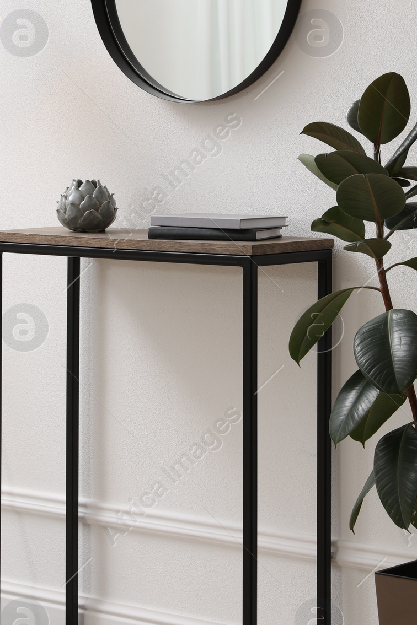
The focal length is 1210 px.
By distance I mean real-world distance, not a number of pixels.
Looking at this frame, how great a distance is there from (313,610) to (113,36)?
1427 millimetres

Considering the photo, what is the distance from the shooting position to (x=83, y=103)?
3.03 m

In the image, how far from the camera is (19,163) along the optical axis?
3145 millimetres

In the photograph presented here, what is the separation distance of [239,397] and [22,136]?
0.90 m

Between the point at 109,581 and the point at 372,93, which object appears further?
the point at 109,581

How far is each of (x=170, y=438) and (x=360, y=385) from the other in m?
0.78

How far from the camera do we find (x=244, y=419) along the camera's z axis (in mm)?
2510

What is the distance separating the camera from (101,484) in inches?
122

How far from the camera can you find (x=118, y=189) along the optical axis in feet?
9.81

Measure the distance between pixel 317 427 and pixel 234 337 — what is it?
30 centimetres

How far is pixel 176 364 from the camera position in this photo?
2.94 metres

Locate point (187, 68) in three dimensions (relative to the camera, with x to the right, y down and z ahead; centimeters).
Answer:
(-5, -58, 285)

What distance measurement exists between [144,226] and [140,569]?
84 cm

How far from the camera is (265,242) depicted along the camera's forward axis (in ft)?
8.19

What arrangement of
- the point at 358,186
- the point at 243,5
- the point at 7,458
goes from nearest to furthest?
the point at 358,186 < the point at 243,5 < the point at 7,458

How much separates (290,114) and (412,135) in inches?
19.7

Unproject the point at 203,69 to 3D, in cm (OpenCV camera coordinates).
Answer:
(-1, -57, 283)

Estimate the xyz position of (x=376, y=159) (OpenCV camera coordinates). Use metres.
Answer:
(0.32, -0.29, 2.31)

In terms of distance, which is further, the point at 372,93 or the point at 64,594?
the point at 64,594

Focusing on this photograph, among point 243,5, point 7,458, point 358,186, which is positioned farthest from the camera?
point 7,458

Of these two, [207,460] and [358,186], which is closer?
[358,186]

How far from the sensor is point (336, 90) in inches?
106

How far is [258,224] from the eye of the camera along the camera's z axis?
251cm
